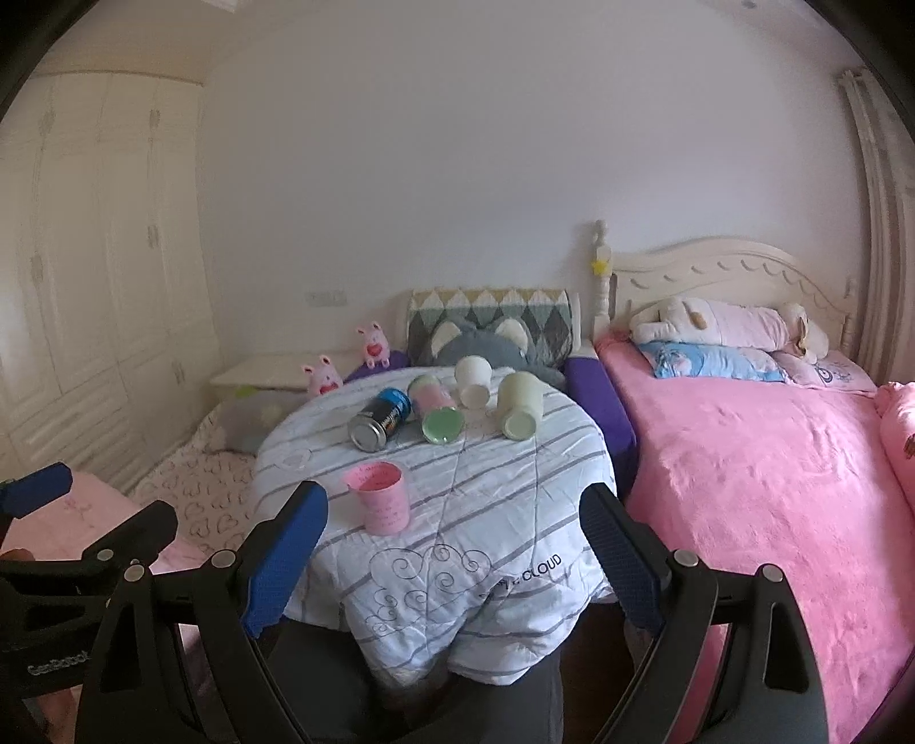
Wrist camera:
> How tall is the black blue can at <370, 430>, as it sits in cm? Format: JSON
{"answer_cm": 5.7}
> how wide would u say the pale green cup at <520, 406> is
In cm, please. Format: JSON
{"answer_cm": 7.0}
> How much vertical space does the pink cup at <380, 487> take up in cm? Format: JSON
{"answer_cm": 6.5}
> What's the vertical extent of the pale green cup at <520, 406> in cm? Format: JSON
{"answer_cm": 6.8}
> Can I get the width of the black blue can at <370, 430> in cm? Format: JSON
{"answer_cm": 6.1}
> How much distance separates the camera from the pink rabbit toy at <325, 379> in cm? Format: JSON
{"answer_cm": 95.2}
